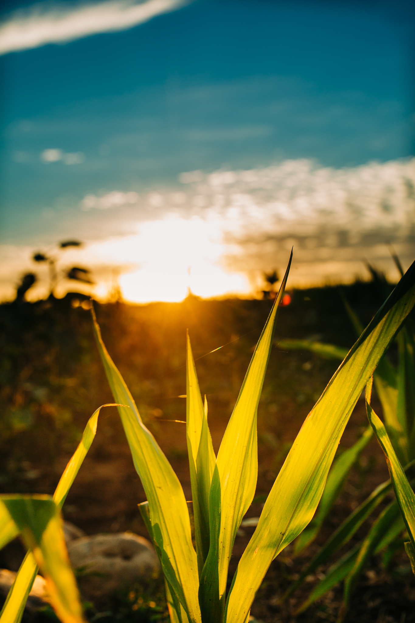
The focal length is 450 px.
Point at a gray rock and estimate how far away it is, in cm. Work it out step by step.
Position in the image: (111, 564)
Edges: (74, 568), (156, 555)
Size in pixels = √((156 − 74)² + (568 − 555)²) = 83 px
Physical size ≈ 17.4 cm
Distance = focal length × physical size / size in pixels = 450 × 17.4 / 83 = 94.3 cm
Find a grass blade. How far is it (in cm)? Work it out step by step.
Position in the image: (199, 459)
Edges: (188, 334), (199, 575)
Size in pixels = √((199 − 188)² + (575 − 334)²) = 241 px
Physical size ≈ 23.0 cm
Distance = focal length × physical size / size in pixels = 450 × 23.0 / 241 = 42.9 cm
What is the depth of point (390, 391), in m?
0.703
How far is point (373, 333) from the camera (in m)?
0.388
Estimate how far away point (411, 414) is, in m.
0.685
